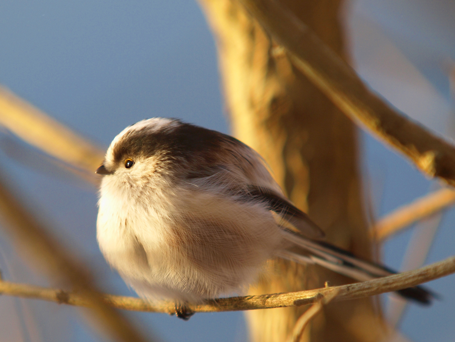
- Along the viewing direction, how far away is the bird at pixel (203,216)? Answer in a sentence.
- The depth of the bird at pixel (203,216) is 16.3 centimeters.
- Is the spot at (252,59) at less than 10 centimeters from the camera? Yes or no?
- no
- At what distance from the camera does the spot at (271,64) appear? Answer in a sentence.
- The spot at (271,64) lies at roughly 22.4 centimeters from the camera.
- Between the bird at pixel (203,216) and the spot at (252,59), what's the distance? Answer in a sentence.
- Between the bird at pixel (203,216) and the spot at (252,59), the distance is 9.0 centimeters.
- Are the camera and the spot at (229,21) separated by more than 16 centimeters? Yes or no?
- yes
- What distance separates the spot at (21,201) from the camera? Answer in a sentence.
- The z-distance from the camera to the spot at (21,201) is 11.9 centimeters.
